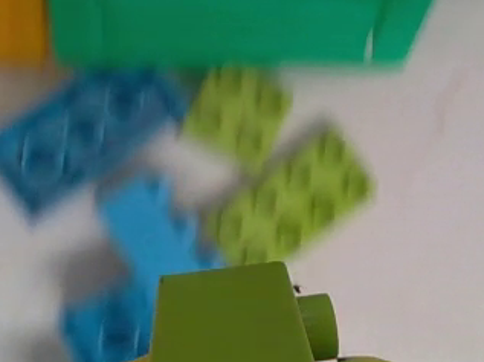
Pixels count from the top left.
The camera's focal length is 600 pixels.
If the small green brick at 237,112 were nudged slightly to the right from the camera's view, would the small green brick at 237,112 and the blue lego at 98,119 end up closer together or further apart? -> further apart
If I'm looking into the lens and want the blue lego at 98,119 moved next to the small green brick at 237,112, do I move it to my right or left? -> left
